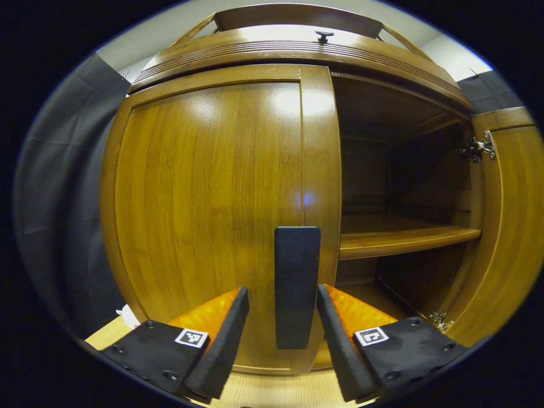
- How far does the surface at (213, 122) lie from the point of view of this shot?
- About 15.0 cm from the camera.
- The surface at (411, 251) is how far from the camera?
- Its depth is about 15.9 cm.
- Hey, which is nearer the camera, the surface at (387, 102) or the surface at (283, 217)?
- The closer one is the surface at (283, 217).
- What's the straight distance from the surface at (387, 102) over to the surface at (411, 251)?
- It comes to 24.4 cm.
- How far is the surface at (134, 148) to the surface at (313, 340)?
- Straight line: 32.5 cm.
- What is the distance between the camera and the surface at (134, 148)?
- 15.4 cm from the camera.
